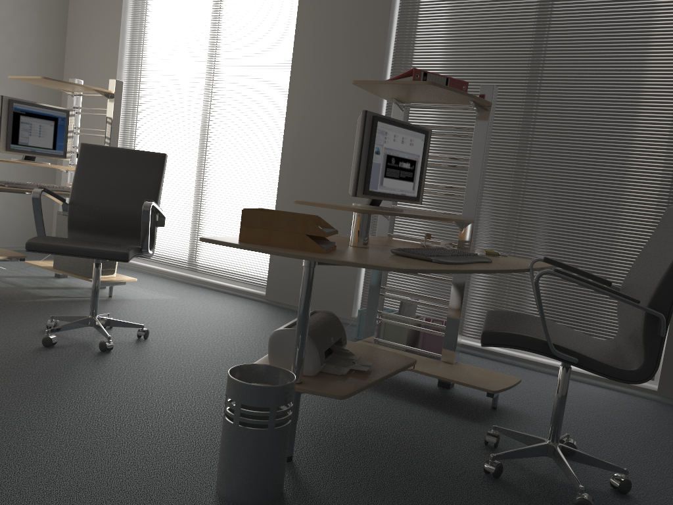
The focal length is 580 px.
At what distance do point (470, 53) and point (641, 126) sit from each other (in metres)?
1.17

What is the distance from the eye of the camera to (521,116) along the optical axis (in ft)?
12.2

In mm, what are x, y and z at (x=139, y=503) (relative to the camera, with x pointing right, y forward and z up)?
(-560, 1658, -713)

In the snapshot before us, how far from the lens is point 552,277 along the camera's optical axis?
3.65m

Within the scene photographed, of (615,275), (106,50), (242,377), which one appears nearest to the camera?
(242,377)

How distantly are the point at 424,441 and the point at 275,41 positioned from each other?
3616 mm

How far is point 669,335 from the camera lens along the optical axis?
10.8 feet

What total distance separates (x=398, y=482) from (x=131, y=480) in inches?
33.8

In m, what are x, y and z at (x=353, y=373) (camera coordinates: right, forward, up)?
(0.07, 2.18, -0.45)

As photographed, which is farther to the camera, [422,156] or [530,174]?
[530,174]

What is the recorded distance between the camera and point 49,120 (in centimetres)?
413

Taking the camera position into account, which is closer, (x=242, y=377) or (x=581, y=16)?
(x=242, y=377)

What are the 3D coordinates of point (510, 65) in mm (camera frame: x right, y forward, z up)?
(1118, 3750, 1203)

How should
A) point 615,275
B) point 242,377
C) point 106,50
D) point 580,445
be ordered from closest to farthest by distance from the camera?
point 242,377
point 580,445
point 615,275
point 106,50

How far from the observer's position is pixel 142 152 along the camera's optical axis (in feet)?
11.0

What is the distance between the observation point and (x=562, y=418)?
2.15m

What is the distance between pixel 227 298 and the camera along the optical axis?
4650mm

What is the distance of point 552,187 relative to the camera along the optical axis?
364 cm

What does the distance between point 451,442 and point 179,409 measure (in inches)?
43.7

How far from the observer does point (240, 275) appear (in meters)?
4.89

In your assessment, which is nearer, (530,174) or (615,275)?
(615,275)

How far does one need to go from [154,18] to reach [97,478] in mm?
4681

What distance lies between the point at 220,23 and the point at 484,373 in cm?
371
